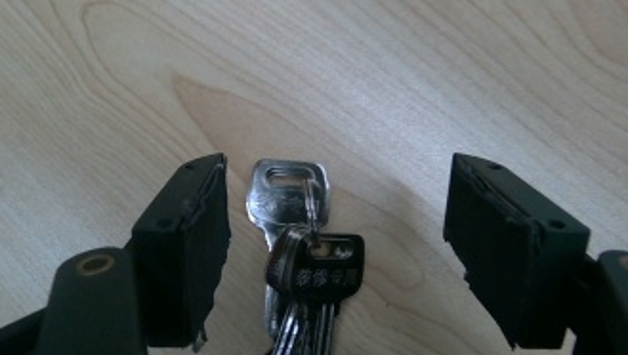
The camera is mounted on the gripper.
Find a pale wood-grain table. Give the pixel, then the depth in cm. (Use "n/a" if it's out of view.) 491,46, 13.5 centimetres
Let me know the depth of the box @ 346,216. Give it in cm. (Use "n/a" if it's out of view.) n/a
